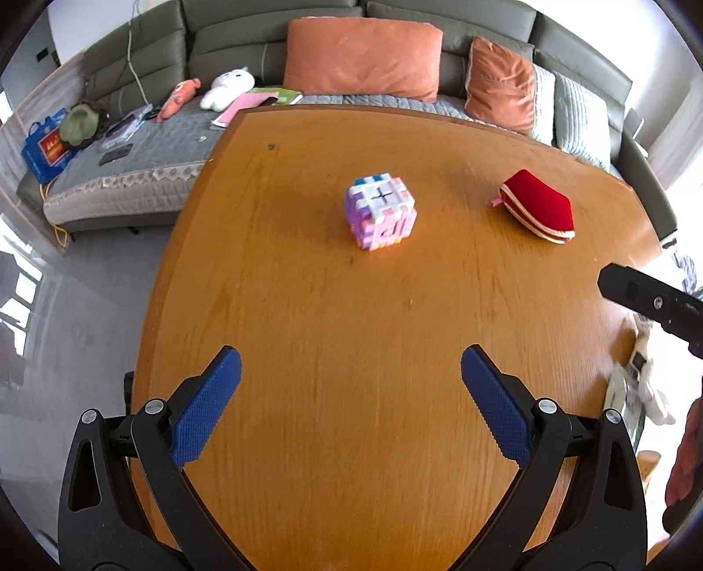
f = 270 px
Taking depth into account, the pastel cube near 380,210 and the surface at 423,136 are 17 centimetres apart.
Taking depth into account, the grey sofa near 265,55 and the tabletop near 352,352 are 110 centimetres apart.
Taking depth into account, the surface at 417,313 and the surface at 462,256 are 6 centimetres apart.
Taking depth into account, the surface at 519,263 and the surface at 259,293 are 22 centimetres apart.
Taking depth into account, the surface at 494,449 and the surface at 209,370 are 18 centimetres apart.
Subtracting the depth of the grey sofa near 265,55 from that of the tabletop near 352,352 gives -55 centimetres.
